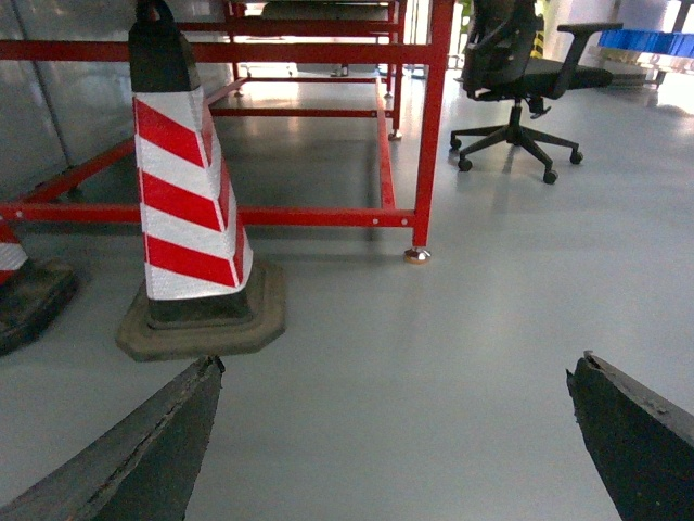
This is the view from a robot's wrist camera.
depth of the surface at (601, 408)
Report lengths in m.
0.087 m
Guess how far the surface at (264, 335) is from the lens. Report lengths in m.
0.958 m
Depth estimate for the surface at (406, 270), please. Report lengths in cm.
123.0 cm
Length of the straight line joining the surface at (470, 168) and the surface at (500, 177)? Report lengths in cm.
14.2 cm
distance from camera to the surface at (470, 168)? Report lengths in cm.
197.6 cm
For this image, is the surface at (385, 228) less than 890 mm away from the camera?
No
